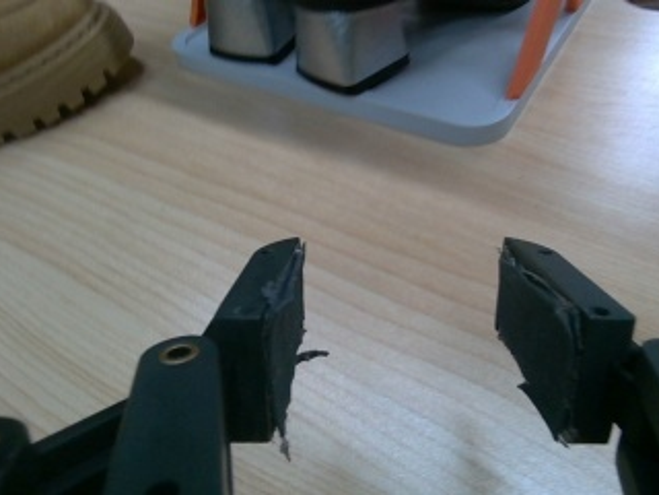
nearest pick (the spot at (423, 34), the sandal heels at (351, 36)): sandal heels at (351, 36)
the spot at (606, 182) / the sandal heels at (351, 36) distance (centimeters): 14.1
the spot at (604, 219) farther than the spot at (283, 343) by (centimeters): 10.0
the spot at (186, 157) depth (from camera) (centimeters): 25.0
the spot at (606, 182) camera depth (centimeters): 19.3
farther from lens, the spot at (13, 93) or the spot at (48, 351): spot at (13, 93)
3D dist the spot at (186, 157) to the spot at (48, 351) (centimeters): 11.6
